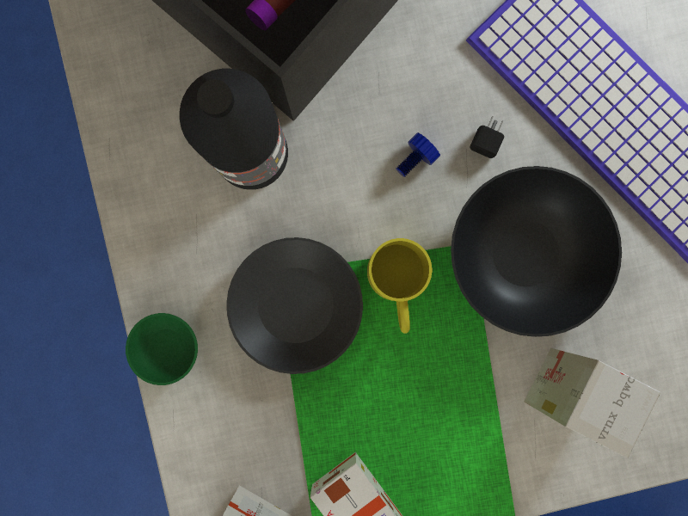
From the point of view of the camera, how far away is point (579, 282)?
3.512ft

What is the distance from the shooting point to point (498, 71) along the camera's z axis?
1.10m

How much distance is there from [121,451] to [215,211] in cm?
101.7

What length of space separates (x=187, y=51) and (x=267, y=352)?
0.37 m

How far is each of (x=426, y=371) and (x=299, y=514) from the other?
0.731ft

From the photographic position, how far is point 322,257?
1.08 meters

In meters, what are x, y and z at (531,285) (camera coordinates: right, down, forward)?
(0.221, 0.033, 1.086)

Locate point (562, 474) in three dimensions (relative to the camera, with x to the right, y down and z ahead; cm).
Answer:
(25.5, 25.3, 108.4)

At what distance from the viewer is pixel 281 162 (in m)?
1.04

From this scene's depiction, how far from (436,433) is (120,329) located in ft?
3.44

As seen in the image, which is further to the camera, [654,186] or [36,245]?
[36,245]

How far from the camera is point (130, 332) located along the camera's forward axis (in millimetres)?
1059

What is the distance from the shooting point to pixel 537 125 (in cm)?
110.0

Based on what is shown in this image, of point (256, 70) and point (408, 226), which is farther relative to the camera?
point (408, 226)

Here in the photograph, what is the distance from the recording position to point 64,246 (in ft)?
6.44

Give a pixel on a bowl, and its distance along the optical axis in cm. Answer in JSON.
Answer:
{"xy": [161, 349], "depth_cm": 108.6}

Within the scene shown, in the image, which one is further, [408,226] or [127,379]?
[127,379]

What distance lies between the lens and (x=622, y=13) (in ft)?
3.63
